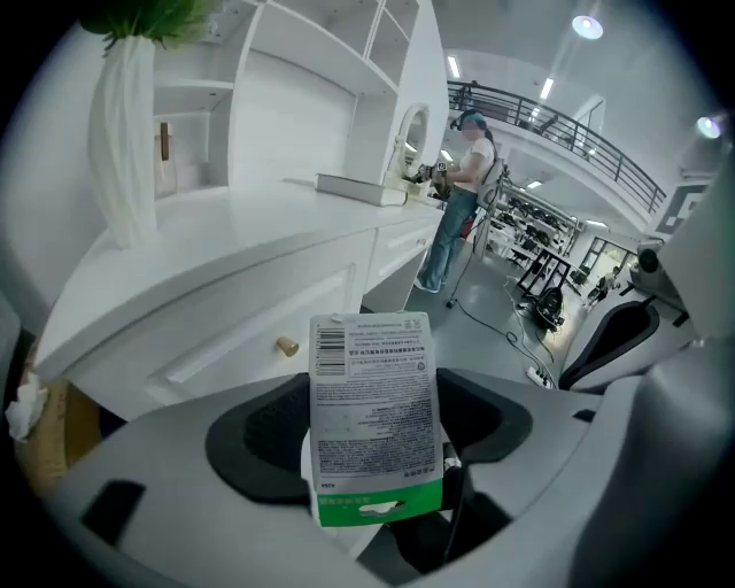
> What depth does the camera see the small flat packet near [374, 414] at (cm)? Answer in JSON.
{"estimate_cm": 8.7}
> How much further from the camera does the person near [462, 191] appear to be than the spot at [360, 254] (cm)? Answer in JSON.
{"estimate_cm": 83.0}
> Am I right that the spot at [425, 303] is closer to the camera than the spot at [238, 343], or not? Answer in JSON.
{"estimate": false}
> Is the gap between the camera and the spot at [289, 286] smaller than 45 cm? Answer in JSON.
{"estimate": true}
